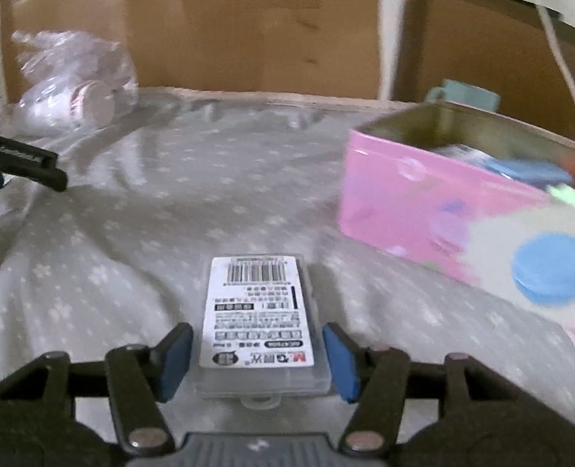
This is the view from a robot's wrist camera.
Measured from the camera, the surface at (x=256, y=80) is fifty-two centimetres away.
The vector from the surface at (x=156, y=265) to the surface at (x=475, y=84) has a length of forty-eight centimetres.
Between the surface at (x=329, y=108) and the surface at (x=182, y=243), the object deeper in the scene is the surface at (x=329, y=108).
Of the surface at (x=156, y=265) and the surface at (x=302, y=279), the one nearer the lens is the surface at (x=302, y=279).
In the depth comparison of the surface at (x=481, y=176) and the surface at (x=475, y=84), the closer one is the surface at (x=481, y=176).
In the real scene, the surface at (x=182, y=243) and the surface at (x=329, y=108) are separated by thirty-eight centimetres, point to point.
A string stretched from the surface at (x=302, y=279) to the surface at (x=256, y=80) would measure forty-four centimetres.
